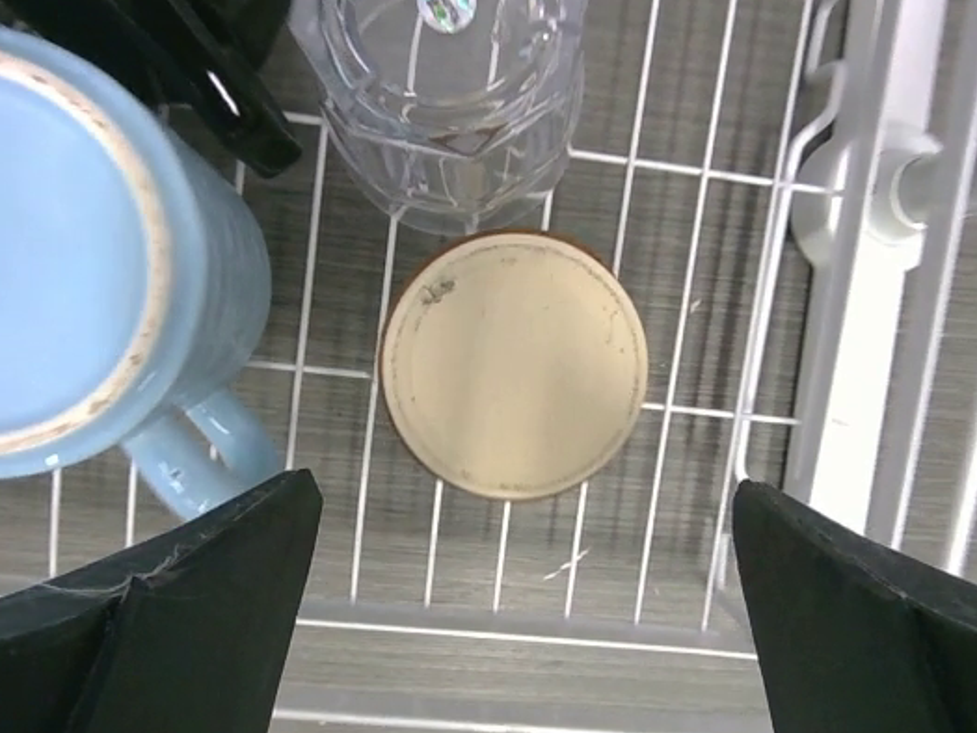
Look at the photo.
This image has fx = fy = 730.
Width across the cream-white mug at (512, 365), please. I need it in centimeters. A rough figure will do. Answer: 6
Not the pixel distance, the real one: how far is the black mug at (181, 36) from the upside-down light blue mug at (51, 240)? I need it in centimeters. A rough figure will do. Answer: 6
